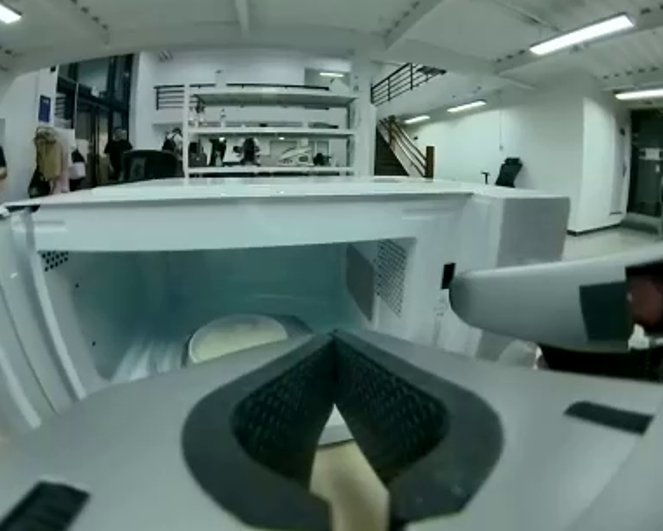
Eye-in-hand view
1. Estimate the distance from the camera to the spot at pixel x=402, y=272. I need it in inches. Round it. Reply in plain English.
The spot at pixel x=402, y=272 has a depth from the camera of 9 inches.
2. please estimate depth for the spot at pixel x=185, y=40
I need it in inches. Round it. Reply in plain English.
As far as I can tell, the spot at pixel x=185, y=40 is 89 inches from the camera.
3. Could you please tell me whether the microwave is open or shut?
The microwave is open.
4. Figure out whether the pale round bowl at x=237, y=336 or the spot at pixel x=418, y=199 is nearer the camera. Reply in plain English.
Looking at the spot at pixel x=418, y=199 and the pale round bowl at x=237, y=336, the camera sits closer to the spot at pixel x=418, y=199.
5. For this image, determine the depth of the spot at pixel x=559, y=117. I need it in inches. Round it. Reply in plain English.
Relative to the camera, the spot at pixel x=559, y=117 sits at a depth of 129 inches.
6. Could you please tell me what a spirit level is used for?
A spirit level is used to check whether a surface is perfectly horizontal or vertical.
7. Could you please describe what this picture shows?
A robot gripper is in front of a white microwave with a pale round dish inside, in a bright white room with shelves and a staircase in the background.
